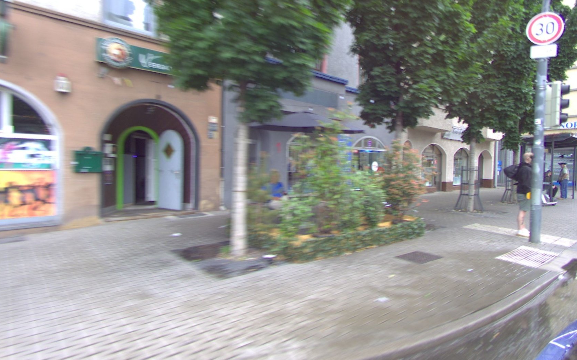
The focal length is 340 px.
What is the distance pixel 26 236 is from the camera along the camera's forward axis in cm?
651

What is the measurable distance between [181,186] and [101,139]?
2187mm

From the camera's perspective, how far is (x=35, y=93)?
6787mm

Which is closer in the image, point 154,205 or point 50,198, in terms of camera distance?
point 50,198

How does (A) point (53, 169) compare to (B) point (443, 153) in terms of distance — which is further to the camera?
(B) point (443, 153)

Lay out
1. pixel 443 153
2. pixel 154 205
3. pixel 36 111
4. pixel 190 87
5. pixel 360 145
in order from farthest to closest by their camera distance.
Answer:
pixel 443 153 > pixel 360 145 > pixel 154 205 > pixel 36 111 > pixel 190 87

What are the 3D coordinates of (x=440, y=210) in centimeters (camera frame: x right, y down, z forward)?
(473, 92, 1062)

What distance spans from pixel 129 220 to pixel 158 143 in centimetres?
247

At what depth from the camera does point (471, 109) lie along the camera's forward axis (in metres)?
10.6

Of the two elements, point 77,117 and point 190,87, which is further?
point 77,117

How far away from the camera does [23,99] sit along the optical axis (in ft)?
22.4

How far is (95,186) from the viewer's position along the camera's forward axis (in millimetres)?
7591

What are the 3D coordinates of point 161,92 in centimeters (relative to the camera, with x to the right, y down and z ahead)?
(-315, -210, 841)

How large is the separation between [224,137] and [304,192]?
4.81 metres

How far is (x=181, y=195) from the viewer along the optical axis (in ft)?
30.9

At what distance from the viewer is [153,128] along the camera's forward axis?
932 cm

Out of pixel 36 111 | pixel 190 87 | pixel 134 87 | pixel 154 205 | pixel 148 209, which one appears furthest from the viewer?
pixel 154 205

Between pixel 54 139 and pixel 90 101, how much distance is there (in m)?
1.08

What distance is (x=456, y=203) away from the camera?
42.4 ft

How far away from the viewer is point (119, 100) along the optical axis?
25.6ft

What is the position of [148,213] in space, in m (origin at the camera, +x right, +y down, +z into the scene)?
(-3.43, 0.80, 8.36)

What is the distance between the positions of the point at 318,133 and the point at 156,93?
4823 millimetres

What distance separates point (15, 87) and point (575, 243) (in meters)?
11.5
